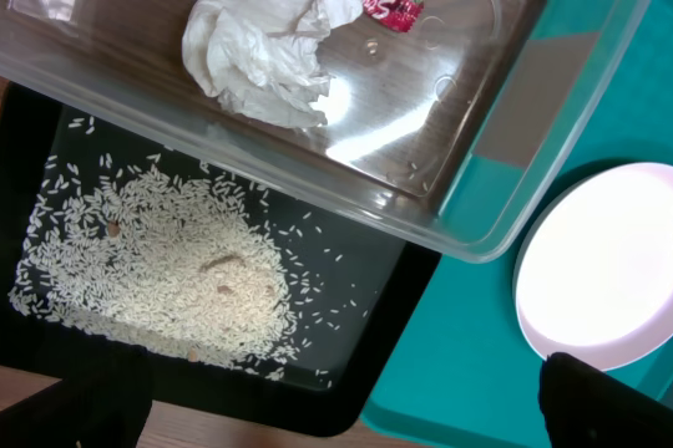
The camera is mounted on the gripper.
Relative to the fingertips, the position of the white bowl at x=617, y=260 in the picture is higher.
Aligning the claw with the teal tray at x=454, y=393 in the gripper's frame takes 9.5 centimetres to the right and 22.7 centimetres down.
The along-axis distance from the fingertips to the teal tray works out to 19.1 centimetres.
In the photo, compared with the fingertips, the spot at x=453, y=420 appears lower.
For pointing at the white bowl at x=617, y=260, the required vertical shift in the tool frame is down.
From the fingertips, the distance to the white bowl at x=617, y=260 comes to 34.5 centimetres.
